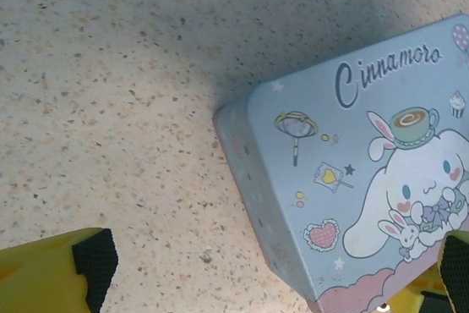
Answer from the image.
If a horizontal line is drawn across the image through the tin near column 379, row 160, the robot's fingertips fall below it.
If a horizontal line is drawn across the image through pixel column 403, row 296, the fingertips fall above it.
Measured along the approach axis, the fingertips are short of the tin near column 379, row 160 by 8cm.
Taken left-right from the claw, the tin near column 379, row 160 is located 6cm right.
